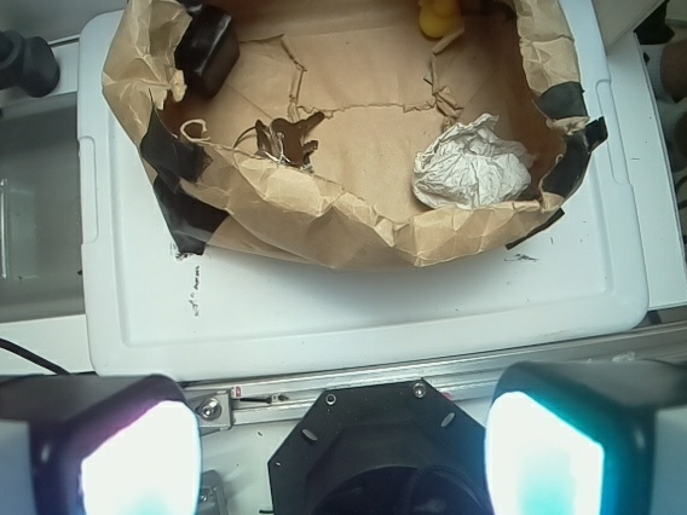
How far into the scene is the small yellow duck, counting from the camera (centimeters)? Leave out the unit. 28.7
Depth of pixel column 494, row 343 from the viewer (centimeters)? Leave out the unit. 29.0
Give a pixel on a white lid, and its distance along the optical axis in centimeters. column 359, row 313, 29.0 cm
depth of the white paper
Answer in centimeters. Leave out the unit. 25.3
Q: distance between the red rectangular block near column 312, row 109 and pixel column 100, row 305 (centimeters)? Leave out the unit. No red rectangular block in this image.
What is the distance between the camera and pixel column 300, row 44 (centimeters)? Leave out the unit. 30.4
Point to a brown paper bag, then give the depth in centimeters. column 312, row 210, 18.2 cm
